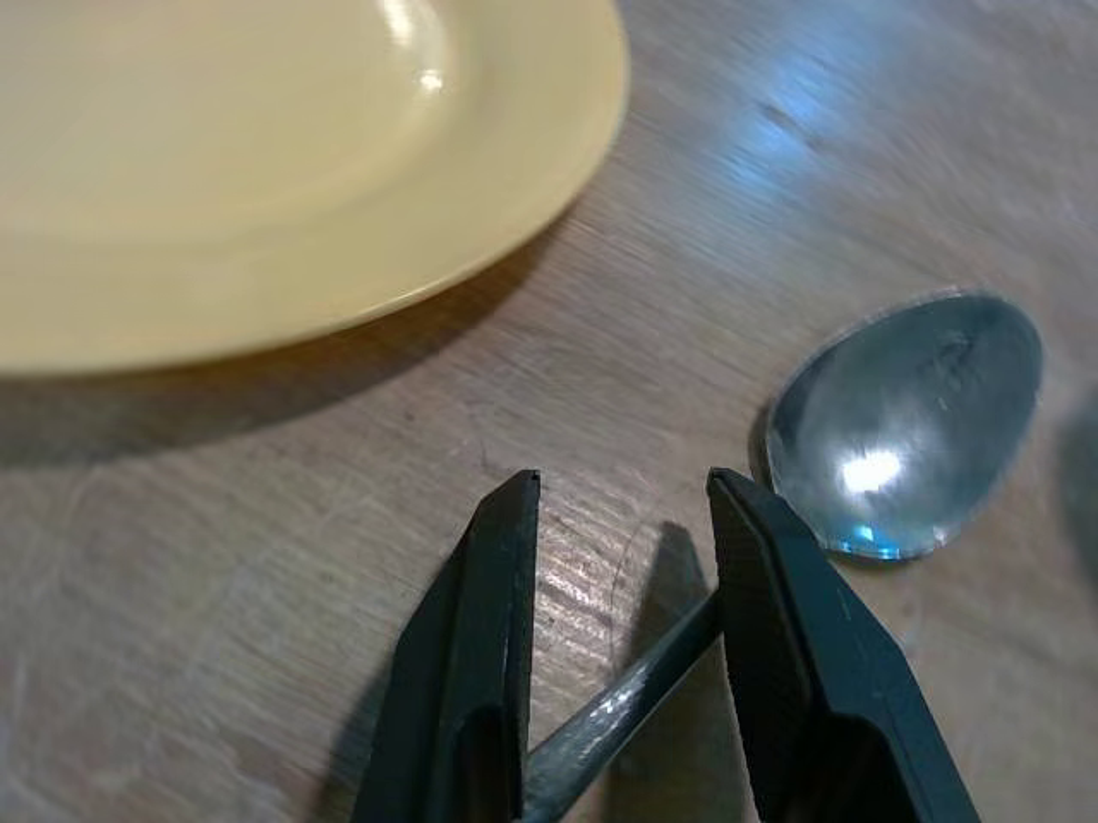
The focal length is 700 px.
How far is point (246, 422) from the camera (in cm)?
10.5
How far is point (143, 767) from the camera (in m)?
0.085
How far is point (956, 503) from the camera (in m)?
0.117
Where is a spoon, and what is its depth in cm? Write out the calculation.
Position in the image: (904, 422)
Edges: (835, 340), (986, 494)
Apparent size = √((986 - 835)² + (494 - 340)²) = 216 px
True size ≈ 3.6 cm
Depth = focal length × true size / apparent size = 700 × 3.6 / 216 = 11.7 cm
